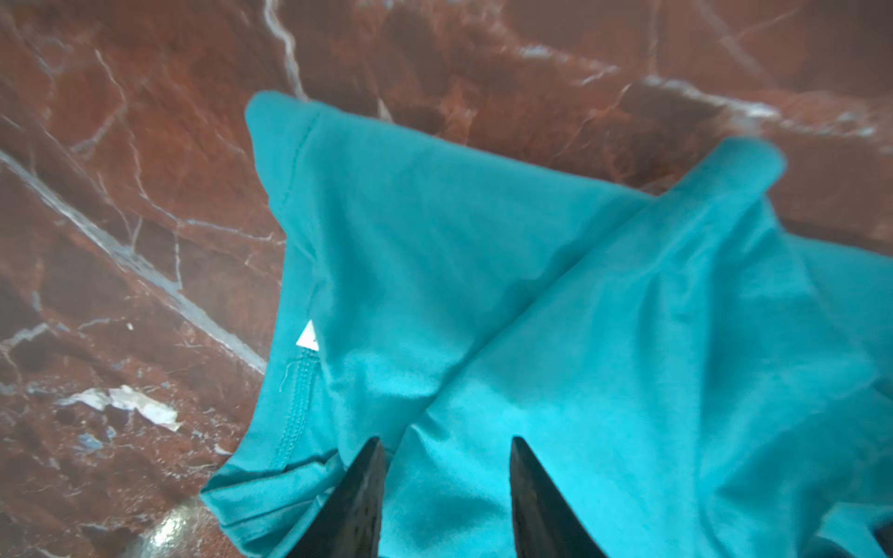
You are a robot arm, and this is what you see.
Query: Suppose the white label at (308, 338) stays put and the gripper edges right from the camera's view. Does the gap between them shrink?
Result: no
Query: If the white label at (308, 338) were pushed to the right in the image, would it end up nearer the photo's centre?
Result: yes
